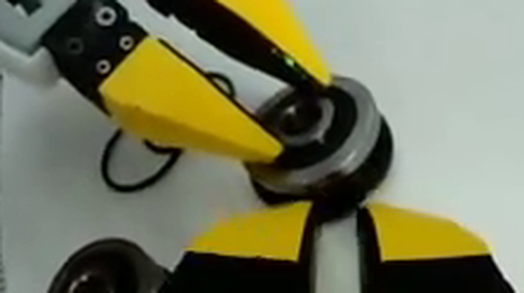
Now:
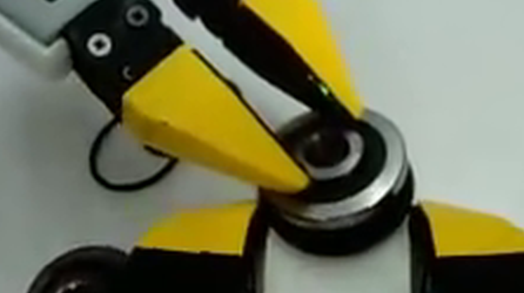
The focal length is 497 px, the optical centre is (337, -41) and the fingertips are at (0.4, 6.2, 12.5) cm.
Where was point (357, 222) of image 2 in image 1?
[334, 183]
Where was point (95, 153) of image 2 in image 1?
[105, 161]
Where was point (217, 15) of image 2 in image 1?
[184, 8]
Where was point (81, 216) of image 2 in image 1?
[97, 220]
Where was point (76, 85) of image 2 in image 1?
[68, 90]
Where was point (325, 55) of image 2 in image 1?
[286, 29]
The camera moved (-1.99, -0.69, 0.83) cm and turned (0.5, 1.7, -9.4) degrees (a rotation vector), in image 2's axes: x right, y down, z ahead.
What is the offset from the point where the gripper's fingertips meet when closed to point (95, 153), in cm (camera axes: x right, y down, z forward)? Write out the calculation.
In image 1: (105, 161)
Lens distortion: too large to triangulate
Depth by eye ~ 16.3 cm
Right of the camera ~ -9.2 cm
Down from the camera ~ 7.4 cm
From the fingertips = (right, down, depth) - fingertips = (-9.2, 7.4, 16.3) - (0.4, 6.2, 12.5) = (-9.6, 1.2, 3.8) cm
Between the fingers? no
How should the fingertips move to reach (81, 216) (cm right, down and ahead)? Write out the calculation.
In image 1: (97, 220)
Lens distortion: too large to triangulate
Depth by eye ~ 13.5 cm
Right of the camera ~ -8.6 cm
Down from the camera ~ 8.7 cm
From the fingertips = (right, down, depth) - fingertips = (-8.6, 8.7, 13.5) - (0.4, 6.2, 12.5) = (-9.0, 2.5, 1.0) cm
Between the fingers? no
